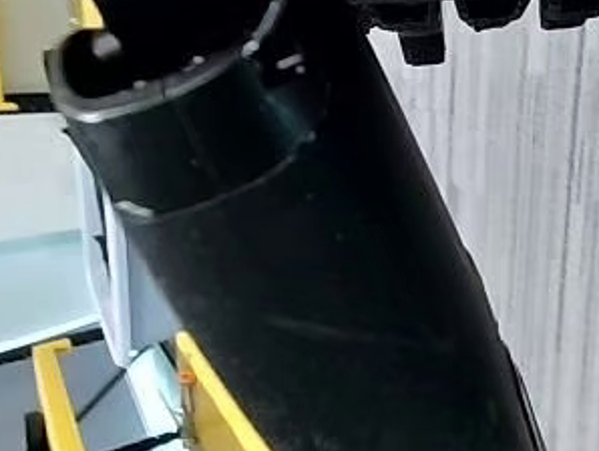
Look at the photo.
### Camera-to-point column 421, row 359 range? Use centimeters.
The camera's distance to point column 421, row 359 comes out to 7.4 cm.

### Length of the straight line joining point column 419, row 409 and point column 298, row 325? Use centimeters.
The Euclidean distance from point column 419, row 409 to point column 298, row 325 measures 1.9 cm.

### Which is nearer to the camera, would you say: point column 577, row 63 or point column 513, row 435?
Comparing point column 577, row 63 and point column 513, row 435, the smaller distance from the camera belongs to point column 513, row 435.

